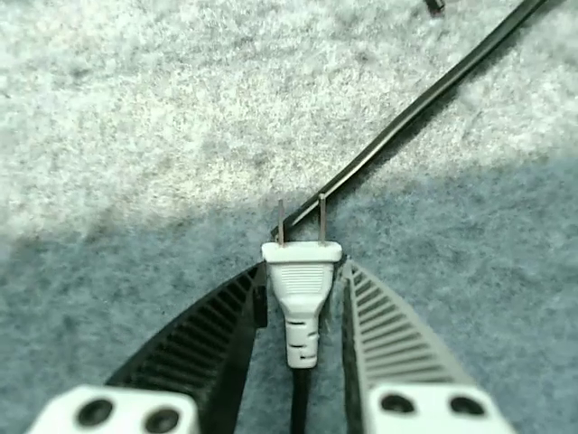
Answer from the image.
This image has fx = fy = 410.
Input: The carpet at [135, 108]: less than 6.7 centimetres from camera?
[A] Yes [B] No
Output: [B]
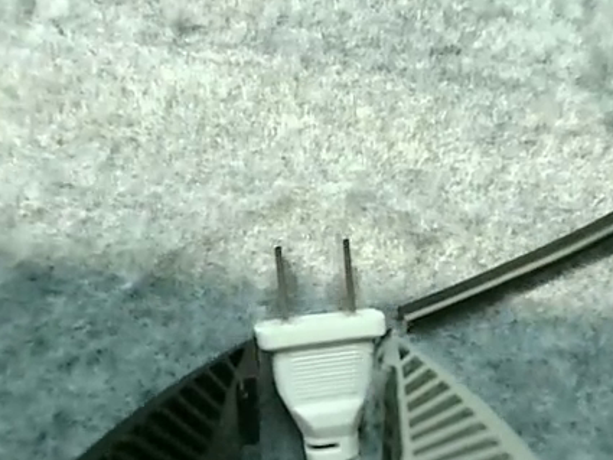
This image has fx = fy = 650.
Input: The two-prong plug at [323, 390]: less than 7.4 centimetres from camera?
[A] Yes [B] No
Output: [B]
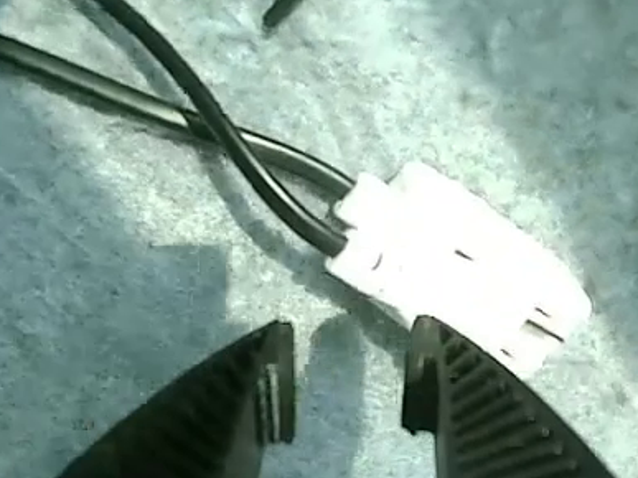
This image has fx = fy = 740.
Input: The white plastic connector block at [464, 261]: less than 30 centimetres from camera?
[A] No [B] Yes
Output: [B]
